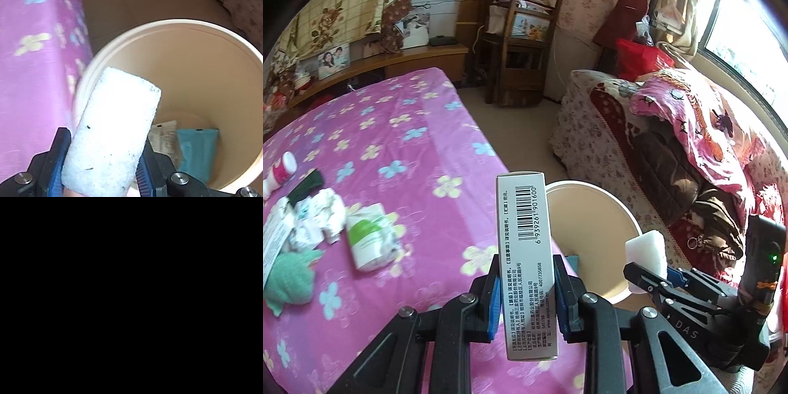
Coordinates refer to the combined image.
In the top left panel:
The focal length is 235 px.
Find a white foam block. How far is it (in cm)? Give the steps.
Position in the image: (112, 135)
Endpoints: (77, 125), (143, 146)
Apparent span = sqrt((143 - 77)**2 + (146 - 125)**2) = 69 px
Actual span ~ 2.9 cm
Depth = focal length * actual span / apparent span = 235 * 2.9 / 69 = 9.9 cm
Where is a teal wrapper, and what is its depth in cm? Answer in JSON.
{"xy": [197, 146], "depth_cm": 42.1}
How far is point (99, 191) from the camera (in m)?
0.085
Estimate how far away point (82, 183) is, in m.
0.085
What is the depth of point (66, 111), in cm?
21.2
